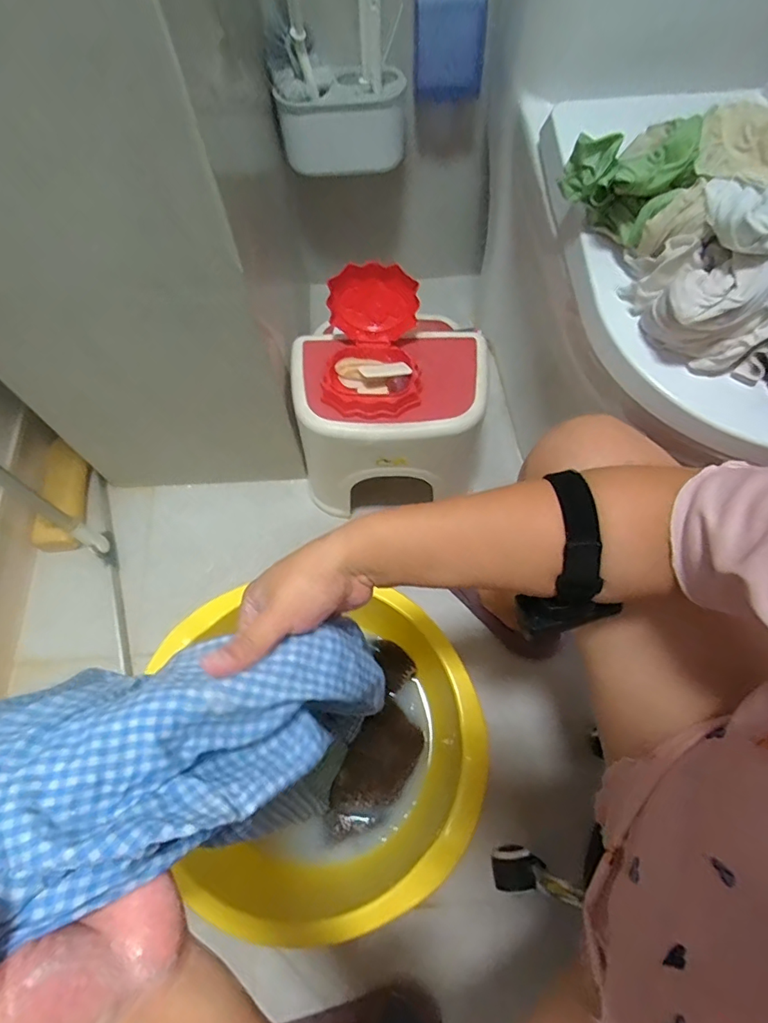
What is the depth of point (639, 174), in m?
0.419
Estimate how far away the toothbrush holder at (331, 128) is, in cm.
74.8
